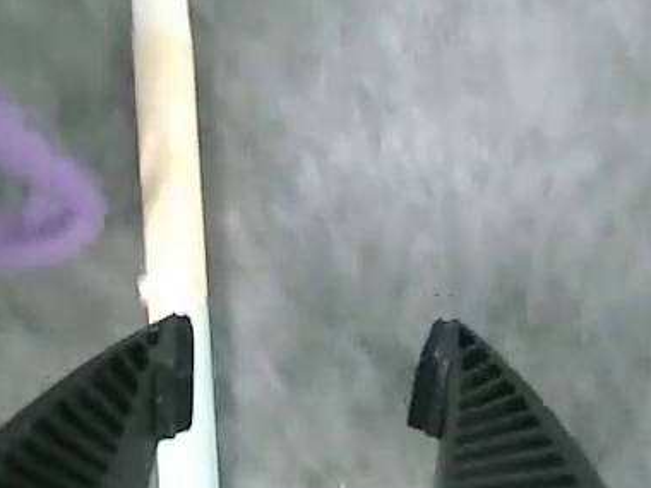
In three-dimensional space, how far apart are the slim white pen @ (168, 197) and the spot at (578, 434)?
Looks like 0.101 m.
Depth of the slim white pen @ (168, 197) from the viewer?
Approximately 0.156 m.
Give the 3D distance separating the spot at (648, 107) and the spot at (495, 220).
0.042 m or so.
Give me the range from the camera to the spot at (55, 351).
Around 0.163 m.
